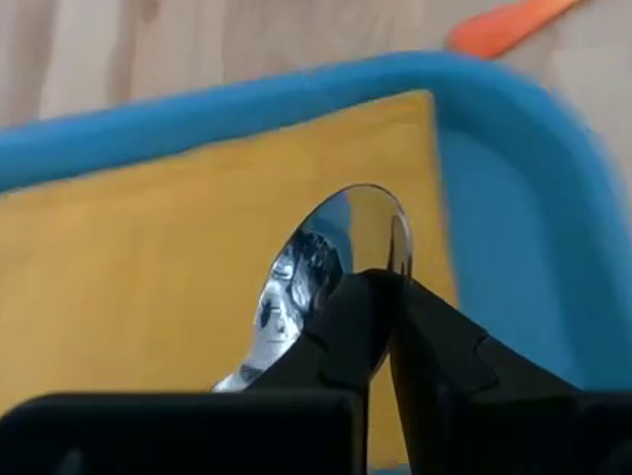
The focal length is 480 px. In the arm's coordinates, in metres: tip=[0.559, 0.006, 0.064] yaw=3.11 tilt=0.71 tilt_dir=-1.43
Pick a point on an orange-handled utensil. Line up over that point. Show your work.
Orange-handled utensil: pixel (489, 33)
Spot straight below the gripper: (384, 326)
Gap right in the image ≈ 0.047 m
Gap up in the image ≈ 0.116 m
Image right, in the arm's axes = (cos(yaw), sin(yaw)) = (cos(3.11), sin(3.11)) = (-1.000, 0.032)
Image up, in the arm's axes = (-sin(yaw), cos(yaw)) = (-0.032, -1.000)
Move = gap right × image right + gap up × image up = 0.047 × (-1.000, 0.032) + 0.116 × (-0.032, -1.000) = (-0.051, -0.114) m
Target = tip + move = (0.559, 0.006) + (-0.051, -0.114) = (0.508, -0.108) m
Length of the move = √((-0.051)² + (-0.114)²) = 0.125 m
Lined up before the move (within 0.02 m)? 0.125 ≥ 0.02, so no
